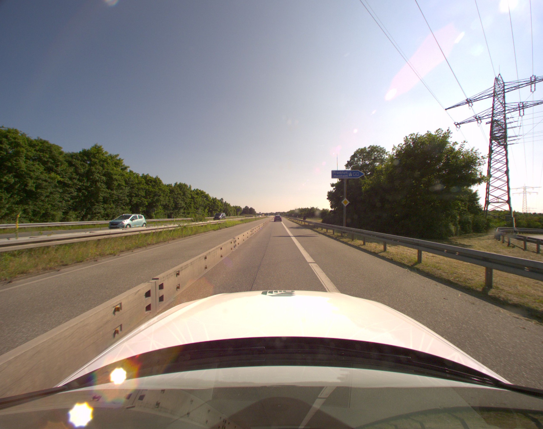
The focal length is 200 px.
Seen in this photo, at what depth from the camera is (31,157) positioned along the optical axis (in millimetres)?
19274

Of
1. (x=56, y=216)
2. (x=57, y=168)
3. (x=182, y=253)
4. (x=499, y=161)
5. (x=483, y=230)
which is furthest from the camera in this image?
(x=499, y=161)

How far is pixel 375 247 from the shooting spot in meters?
9.48

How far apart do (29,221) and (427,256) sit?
1308 inches

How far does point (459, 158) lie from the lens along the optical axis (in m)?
18.8

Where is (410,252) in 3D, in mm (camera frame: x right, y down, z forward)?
(6475, 1848, 9755)

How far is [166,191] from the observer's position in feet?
140

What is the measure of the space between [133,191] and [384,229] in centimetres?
3716

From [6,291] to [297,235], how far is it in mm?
13238

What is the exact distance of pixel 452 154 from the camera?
738 inches

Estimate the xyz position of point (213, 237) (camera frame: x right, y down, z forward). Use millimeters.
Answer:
(-4492, 1753, 14885)

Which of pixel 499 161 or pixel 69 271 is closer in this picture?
pixel 69 271

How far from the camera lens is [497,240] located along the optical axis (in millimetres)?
17799

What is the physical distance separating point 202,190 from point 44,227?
52123mm

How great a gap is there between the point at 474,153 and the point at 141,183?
43.8 meters

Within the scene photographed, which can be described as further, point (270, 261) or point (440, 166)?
point (440, 166)

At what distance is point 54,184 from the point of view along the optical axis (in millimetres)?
22161

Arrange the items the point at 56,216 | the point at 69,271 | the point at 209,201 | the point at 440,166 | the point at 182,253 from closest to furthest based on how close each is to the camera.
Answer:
1. the point at 69,271
2. the point at 182,253
3. the point at 440,166
4. the point at 56,216
5. the point at 209,201

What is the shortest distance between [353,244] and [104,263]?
10462mm

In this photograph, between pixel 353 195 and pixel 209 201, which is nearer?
pixel 353 195

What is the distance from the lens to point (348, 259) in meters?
7.05

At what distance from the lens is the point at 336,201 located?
117 feet

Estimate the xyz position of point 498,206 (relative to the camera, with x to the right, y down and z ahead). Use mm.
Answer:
(46847, -1450, 42720)
